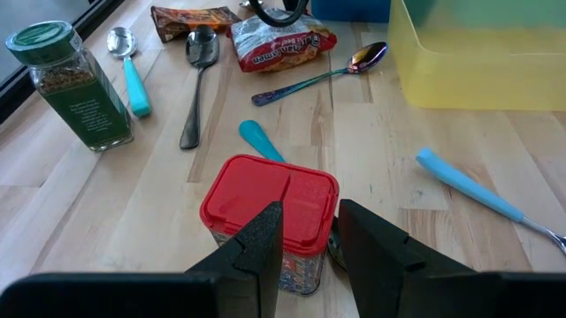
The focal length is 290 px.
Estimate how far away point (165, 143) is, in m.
0.28
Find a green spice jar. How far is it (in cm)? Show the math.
Location: (69, 79)
Edge pixels: (49, 103), (100, 67)
Span in the image = √((100 - 49)² + (103 - 67)²) = 62 px
Physical span ≈ 4.8 cm
Depth = focal length · physical span / span in the image = 290 · 4.8 / 62 = 22.5 cm
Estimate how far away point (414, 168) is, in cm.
25.1
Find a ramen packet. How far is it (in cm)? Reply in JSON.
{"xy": [274, 49], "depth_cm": 31.4}
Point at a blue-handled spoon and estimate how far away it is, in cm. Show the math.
Location: (370, 54)
Edge pixels: (259, 105), (386, 49)
Span in the image = √((386 - 259)² + (105 - 49)²) = 139 px
Physical span ≈ 16.5 cm
Depth = focal length · physical span / span in the image = 290 · 16.5 / 139 = 34.4 cm
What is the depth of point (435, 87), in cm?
27.3
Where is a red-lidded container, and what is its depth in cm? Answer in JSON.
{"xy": [256, 181], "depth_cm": 15.0}
